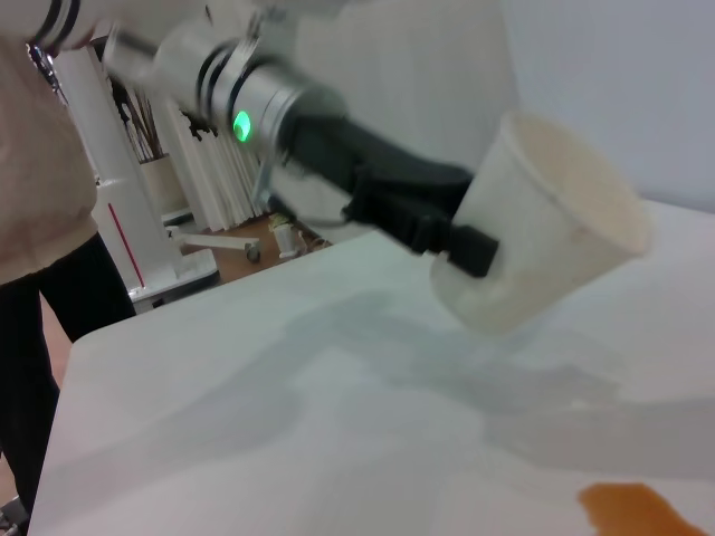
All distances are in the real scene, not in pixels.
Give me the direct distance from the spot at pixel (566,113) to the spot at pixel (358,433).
The distance is about 20.0 inches.
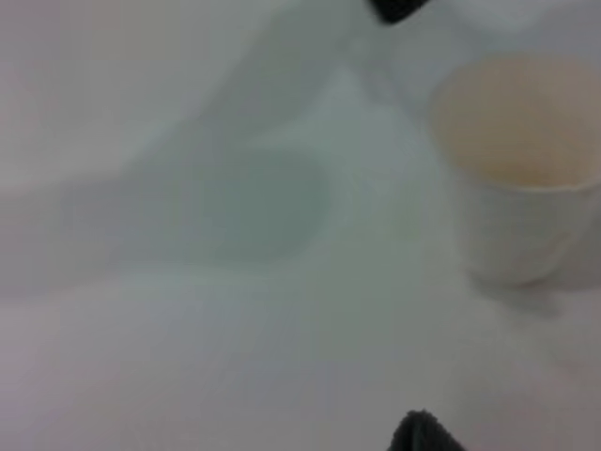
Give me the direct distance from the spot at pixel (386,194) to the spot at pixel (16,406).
The distance is about 8.3 inches.
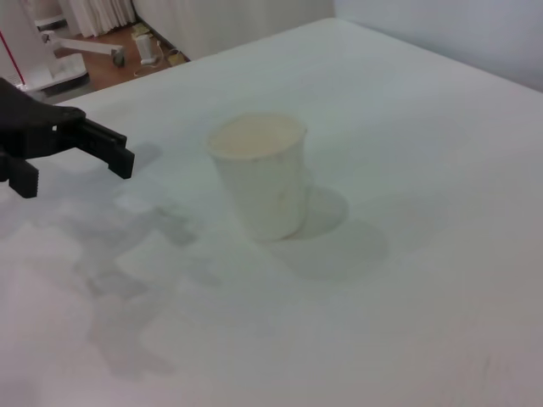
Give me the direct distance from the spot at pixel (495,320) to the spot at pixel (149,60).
The distance is about 129.5 inches.
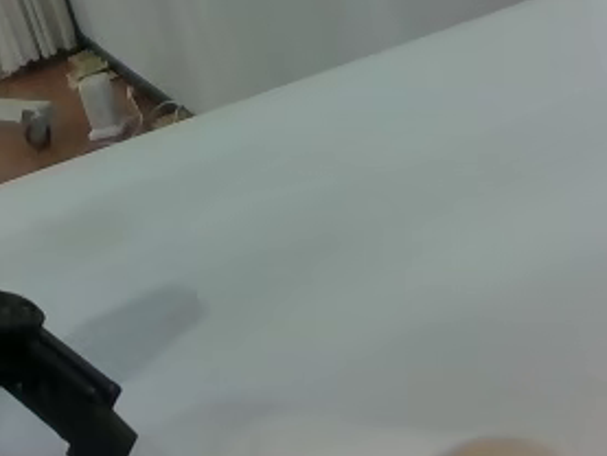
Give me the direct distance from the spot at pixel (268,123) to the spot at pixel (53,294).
The distance is about 8.5 inches.
